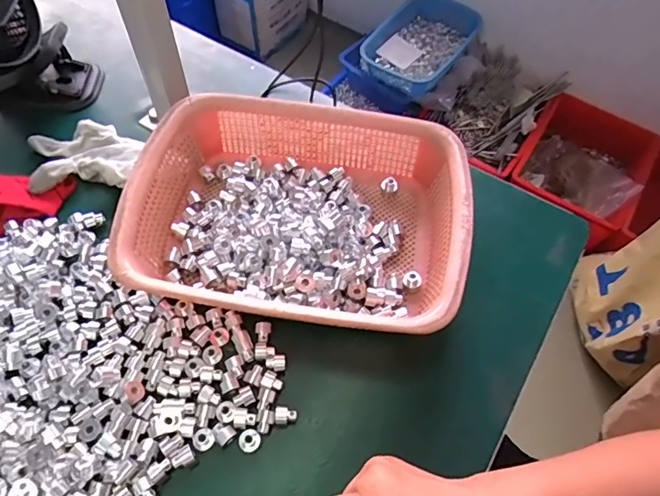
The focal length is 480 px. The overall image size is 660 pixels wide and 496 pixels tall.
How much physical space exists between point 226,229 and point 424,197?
0.662ft

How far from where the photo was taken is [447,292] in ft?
1.248

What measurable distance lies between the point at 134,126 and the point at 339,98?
1.020m

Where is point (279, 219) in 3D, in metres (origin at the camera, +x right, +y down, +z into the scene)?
(-0.048, -0.027, 0.453)

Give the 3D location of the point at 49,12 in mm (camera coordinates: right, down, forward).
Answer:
(-373, -313, 637)

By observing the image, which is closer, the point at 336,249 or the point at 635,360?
the point at 336,249

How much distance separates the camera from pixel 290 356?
0.429 metres

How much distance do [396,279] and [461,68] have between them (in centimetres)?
109.4

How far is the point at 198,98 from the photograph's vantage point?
0.464 m

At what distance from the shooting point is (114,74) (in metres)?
0.589

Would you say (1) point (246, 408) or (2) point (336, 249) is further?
(2) point (336, 249)

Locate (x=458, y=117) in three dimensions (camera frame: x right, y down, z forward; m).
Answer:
(0.363, -0.369, 1.355)

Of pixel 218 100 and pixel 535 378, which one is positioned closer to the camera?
pixel 218 100

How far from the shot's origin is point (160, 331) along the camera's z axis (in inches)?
16.61

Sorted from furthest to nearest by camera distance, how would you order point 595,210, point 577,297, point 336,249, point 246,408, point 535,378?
1. point 535,378
2. point 595,210
3. point 577,297
4. point 336,249
5. point 246,408

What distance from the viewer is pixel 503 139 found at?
1287mm

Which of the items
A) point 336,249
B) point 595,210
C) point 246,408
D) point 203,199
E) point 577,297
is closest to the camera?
point 246,408

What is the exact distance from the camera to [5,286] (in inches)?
16.95

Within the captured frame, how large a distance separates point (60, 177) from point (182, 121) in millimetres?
144

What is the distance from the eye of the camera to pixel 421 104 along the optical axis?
4.420 feet

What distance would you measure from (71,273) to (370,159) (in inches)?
12.30

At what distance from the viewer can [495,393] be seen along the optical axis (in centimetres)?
41.3

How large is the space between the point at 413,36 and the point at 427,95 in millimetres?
174
